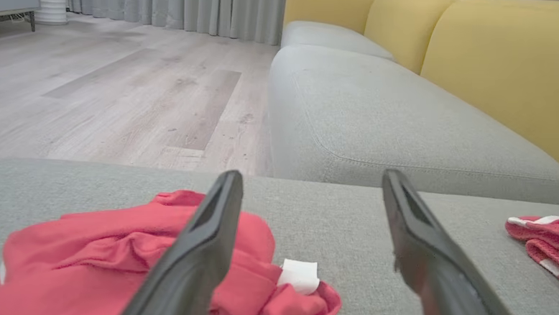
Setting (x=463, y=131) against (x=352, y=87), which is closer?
(x=463, y=131)

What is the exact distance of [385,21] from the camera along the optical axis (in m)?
2.129

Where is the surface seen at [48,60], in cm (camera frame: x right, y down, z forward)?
(-123.9, -52.6, 196.4)

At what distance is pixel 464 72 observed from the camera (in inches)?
47.04

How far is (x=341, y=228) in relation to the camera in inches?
12.54

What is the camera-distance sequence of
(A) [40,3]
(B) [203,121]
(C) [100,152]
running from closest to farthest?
(C) [100,152] < (B) [203,121] < (A) [40,3]

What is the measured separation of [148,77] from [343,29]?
129.0cm

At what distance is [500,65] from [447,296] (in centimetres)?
116.6

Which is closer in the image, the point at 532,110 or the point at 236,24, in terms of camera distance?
the point at 532,110

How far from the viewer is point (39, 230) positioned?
0.200m

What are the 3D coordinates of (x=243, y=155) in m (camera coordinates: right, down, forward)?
(-0.124, -0.006, 1.257)

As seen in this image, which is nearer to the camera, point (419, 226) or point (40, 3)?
point (419, 226)

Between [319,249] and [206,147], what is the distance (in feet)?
3.430

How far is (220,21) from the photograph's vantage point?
348.3 centimetres

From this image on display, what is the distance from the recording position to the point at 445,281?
2.65 inches

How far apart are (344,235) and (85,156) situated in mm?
1037

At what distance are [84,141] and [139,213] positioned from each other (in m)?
1.138

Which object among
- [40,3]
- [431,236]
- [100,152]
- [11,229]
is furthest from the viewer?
[40,3]

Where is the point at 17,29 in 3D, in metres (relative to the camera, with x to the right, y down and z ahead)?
(-1.801, -0.887, 2.507)

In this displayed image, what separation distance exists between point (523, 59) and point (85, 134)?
1.386 m

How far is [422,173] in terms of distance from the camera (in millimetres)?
591

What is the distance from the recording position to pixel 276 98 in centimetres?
109.2

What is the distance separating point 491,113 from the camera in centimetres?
100.8
